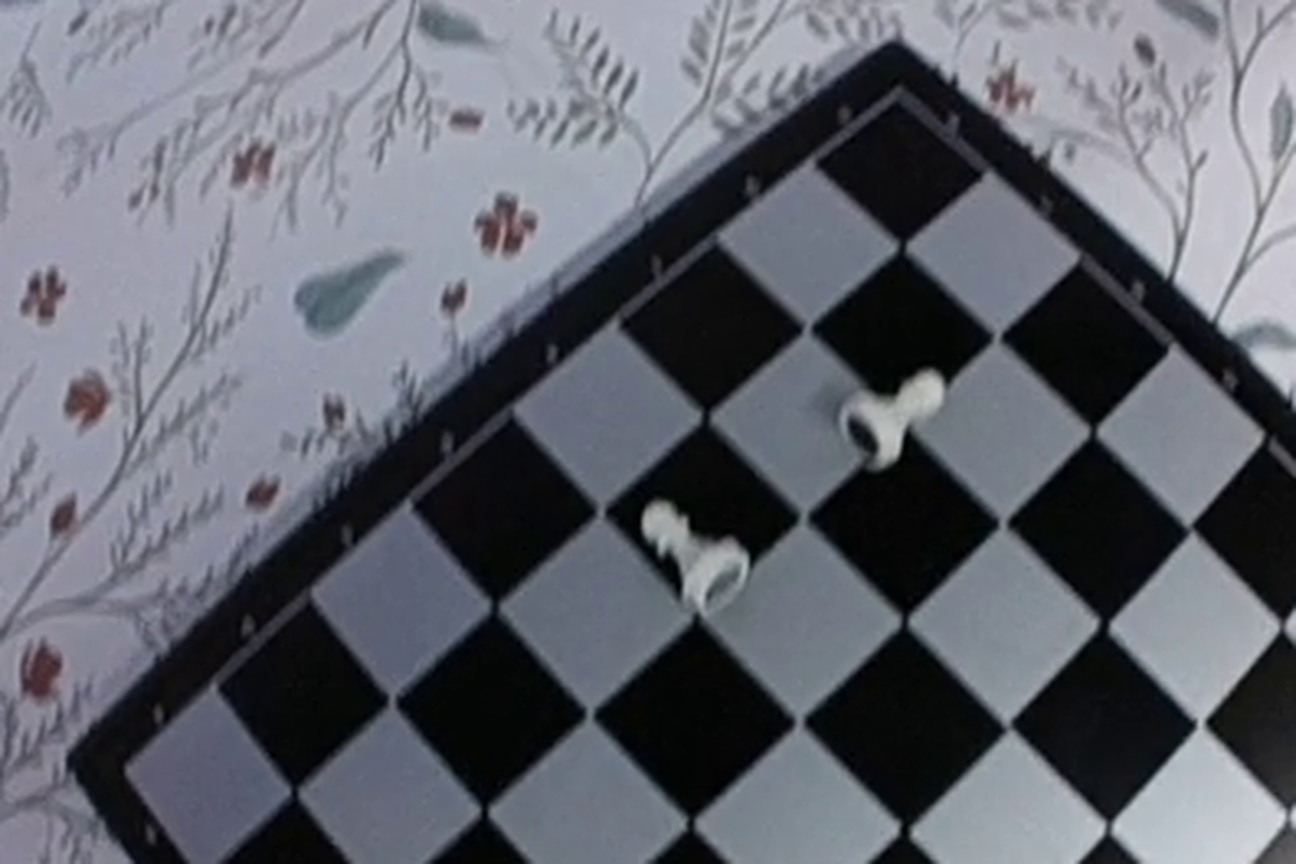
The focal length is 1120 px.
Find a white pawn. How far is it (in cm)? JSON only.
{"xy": [711, 561], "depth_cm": 22.8}
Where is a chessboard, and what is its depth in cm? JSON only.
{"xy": [855, 610], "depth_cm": 24.0}
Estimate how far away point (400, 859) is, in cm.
22.1
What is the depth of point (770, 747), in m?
0.231
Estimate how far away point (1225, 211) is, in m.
0.290
